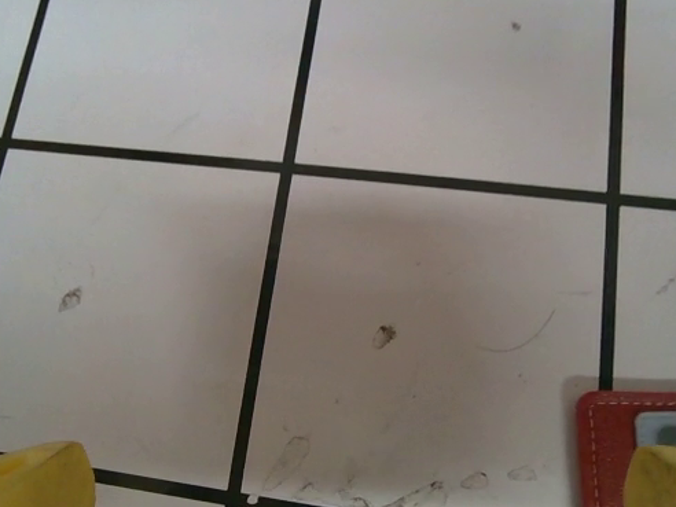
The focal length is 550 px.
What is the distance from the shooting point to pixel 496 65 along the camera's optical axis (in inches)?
6.88

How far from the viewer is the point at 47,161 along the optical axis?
0.607ft

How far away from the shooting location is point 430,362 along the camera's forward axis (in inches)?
6.08

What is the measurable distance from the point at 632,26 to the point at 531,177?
0.061 m

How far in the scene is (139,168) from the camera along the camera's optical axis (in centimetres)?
18.0

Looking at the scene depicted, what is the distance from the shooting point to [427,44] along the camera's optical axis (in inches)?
7.06

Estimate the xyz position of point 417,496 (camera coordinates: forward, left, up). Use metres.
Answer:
(0.146, -0.022, -0.067)

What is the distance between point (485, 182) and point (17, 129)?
6.24 inches

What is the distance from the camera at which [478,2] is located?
181mm

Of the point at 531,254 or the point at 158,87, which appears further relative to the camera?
the point at 158,87

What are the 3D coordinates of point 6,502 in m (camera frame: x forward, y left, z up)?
(0.072, 0.045, -0.033)

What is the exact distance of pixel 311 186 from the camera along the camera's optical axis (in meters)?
0.172

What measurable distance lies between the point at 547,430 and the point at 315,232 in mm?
88

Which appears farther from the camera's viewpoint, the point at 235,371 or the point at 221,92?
the point at 221,92

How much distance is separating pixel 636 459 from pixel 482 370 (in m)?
0.064

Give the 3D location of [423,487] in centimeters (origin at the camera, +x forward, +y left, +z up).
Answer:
(14.6, -2.4, -6.4)

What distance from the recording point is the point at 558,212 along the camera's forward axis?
0.527ft

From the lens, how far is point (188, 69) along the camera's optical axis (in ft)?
0.615

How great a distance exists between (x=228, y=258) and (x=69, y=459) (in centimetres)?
8.8

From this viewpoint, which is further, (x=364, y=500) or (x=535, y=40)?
(x=535, y=40)

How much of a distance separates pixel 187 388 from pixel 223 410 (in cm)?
1.3
